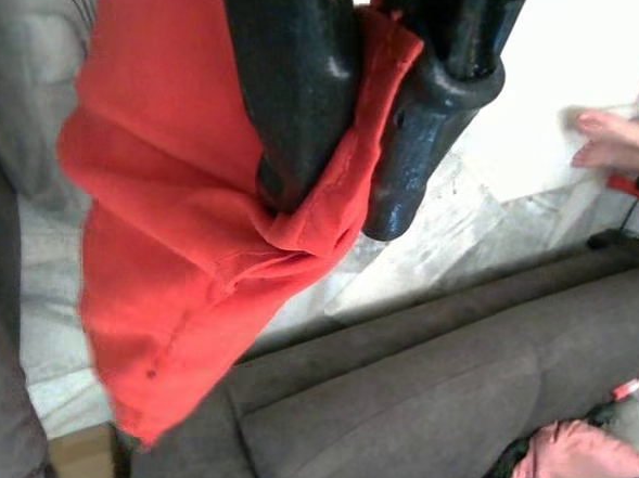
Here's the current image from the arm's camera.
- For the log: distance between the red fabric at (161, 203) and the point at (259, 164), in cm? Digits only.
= 4.4
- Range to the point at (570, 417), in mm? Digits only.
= 1159
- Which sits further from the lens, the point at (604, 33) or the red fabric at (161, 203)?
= point at (604, 33)
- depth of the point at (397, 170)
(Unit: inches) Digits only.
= 2.6
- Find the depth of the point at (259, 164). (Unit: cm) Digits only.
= 7.5
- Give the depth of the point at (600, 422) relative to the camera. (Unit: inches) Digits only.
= 46.6
